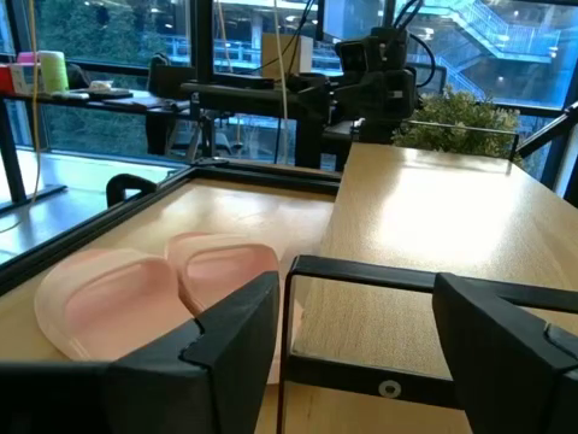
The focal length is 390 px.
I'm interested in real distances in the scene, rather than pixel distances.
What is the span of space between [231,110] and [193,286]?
32.29 inches

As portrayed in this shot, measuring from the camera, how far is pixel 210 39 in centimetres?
115.6

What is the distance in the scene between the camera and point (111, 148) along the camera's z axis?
142.37 inches

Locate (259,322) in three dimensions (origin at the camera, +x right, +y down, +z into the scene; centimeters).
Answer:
(-0.6, 2.1, 8.0)

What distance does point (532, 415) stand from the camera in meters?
0.059

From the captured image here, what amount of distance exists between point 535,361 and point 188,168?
793 millimetres

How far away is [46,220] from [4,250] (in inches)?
16.43

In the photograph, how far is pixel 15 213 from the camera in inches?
106.77

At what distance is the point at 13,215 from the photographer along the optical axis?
2711mm

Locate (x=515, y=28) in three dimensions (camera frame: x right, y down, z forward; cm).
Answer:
(181.4, -150.8, 295.2)

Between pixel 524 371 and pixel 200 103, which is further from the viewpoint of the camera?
pixel 200 103

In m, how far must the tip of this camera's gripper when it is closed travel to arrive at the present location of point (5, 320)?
0.390

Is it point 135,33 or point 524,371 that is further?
point 135,33

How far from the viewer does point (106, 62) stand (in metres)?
3.386

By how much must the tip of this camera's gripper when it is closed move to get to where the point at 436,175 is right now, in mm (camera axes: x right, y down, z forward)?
(136, -64, 291)

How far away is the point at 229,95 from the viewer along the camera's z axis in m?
1.097

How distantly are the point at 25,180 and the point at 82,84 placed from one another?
1.151 meters

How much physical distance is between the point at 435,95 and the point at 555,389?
0.584m

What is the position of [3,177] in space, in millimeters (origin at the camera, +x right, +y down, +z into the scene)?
(-2239, -306, 3256)

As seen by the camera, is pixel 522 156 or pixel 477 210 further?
pixel 522 156

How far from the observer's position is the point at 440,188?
13.93 inches

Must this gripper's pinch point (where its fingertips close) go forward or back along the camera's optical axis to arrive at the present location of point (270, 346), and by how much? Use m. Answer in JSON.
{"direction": "back", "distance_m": 0.020}

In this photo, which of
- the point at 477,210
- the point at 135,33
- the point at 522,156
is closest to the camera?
the point at 477,210

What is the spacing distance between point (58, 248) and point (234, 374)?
48.9cm

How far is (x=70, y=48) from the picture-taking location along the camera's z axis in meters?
3.391

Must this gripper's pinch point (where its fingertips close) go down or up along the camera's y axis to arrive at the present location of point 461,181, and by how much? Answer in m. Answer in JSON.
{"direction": "up", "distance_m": 0.057}

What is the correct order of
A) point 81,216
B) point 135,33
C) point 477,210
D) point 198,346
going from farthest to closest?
point 135,33 → point 81,216 → point 477,210 → point 198,346
